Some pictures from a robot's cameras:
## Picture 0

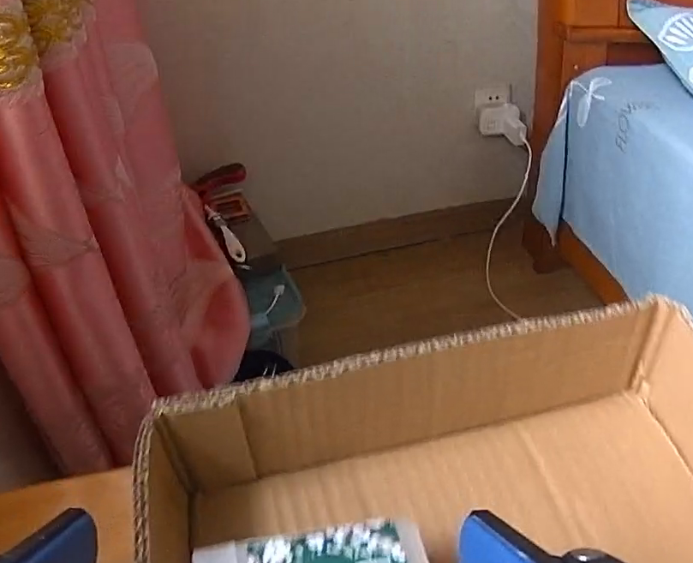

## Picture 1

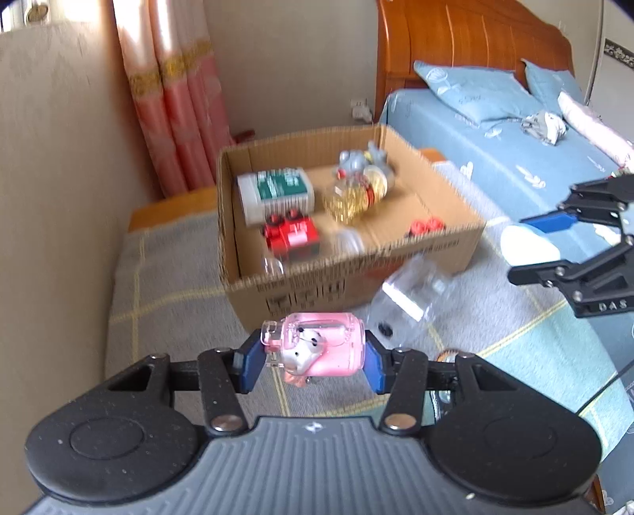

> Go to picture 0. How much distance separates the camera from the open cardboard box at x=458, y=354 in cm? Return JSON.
{"answer_cm": 27.3}
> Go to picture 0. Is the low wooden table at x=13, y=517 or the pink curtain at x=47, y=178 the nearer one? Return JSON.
{"answer": "low wooden table"}
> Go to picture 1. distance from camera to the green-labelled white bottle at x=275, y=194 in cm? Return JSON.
{"answer_cm": 32.2}
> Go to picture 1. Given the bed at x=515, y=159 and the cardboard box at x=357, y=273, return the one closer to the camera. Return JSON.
{"answer": "cardboard box"}
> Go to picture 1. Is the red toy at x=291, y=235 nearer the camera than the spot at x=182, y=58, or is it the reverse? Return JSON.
{"answer": "red toy at x=291, y=235"}
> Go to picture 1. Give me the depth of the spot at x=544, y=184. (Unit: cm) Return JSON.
{"answer_cm": 62.6}
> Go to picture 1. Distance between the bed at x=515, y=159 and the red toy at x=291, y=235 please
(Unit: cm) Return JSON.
{"answer_cm": 82.3}
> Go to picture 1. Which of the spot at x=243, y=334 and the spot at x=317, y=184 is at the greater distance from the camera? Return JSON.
{"answer": "spot at x=317, y=184"}
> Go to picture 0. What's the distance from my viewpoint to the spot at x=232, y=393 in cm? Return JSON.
{"answer_cm": 25.5}
